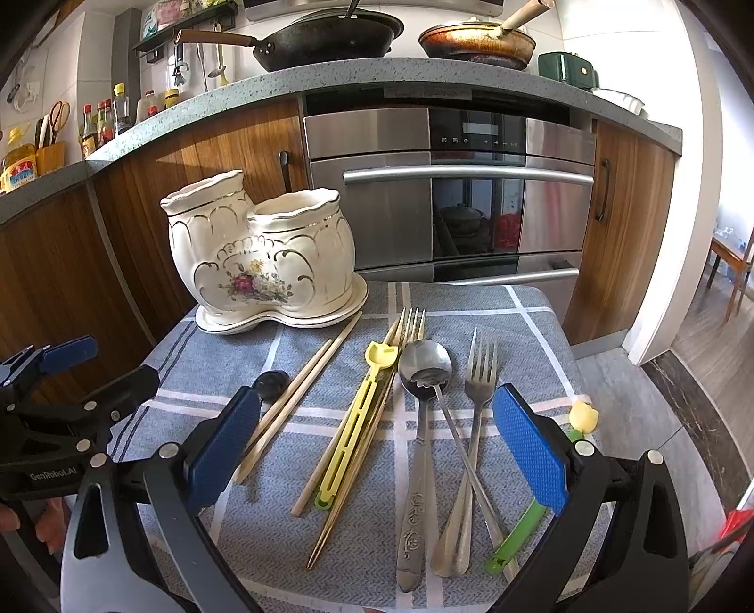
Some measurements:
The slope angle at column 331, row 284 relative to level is 78°.
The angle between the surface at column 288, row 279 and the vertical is 2°.
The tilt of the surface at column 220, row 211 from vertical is 17°.
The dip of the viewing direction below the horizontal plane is 35°.
